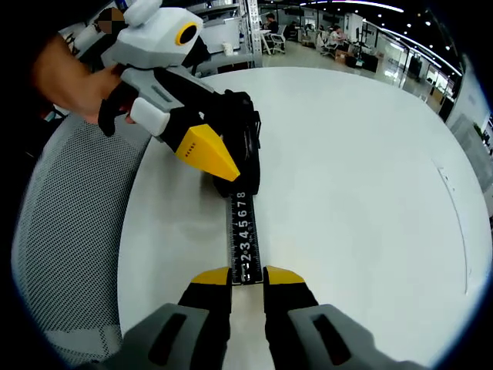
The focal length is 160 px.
- How far should the jaws open to grab the black tape measure at <242, 229> in mm? Number only.
= 22
- depth of the black tape measure at <242, 229>
Measure in mm. Number only.
= 133
